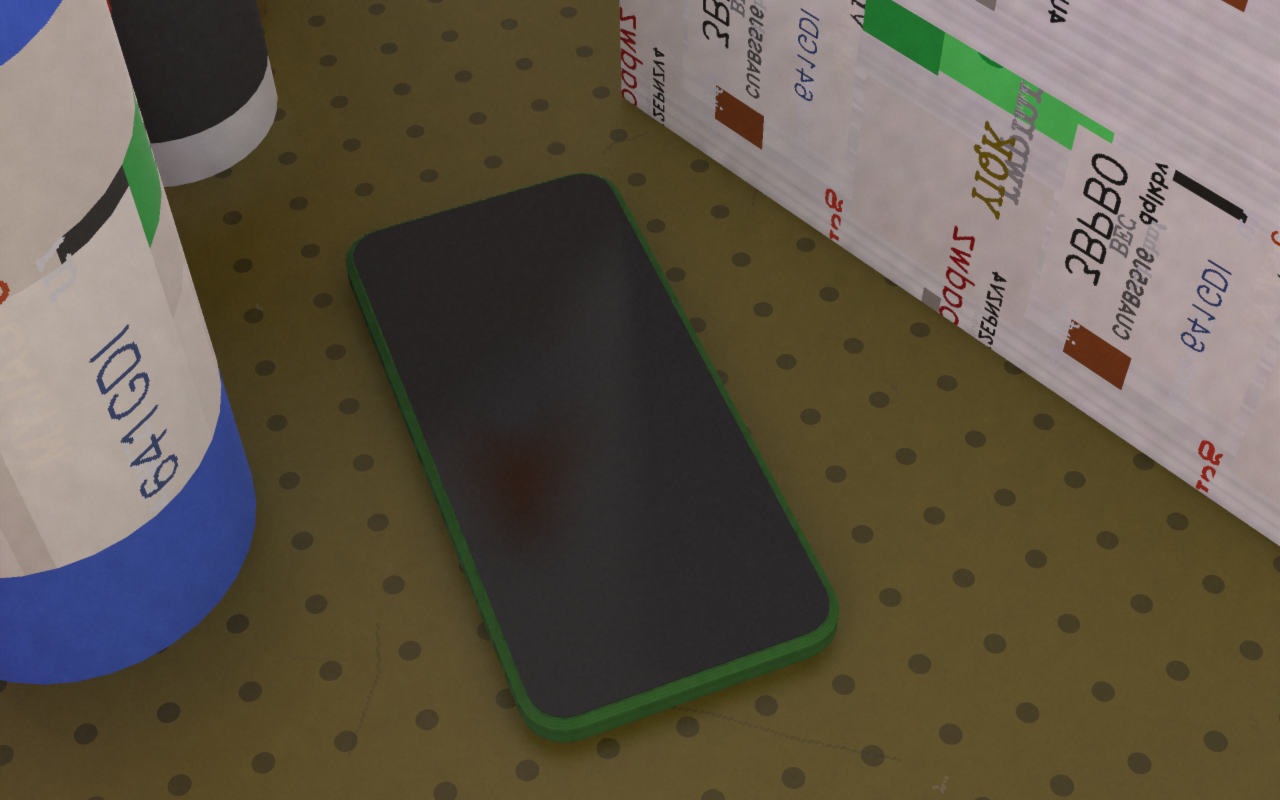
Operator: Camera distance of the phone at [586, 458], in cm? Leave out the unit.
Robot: 39.1
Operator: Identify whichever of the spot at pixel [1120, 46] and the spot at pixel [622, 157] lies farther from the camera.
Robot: spot at pixel [622, 157]
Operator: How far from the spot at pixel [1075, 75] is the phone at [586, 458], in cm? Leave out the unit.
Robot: 12.8
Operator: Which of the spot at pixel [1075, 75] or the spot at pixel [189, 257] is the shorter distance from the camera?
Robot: spot at pixel [1075, 75]
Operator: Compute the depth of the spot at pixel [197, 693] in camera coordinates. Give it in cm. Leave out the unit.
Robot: 36.7
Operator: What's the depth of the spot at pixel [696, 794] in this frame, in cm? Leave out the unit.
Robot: 35.2
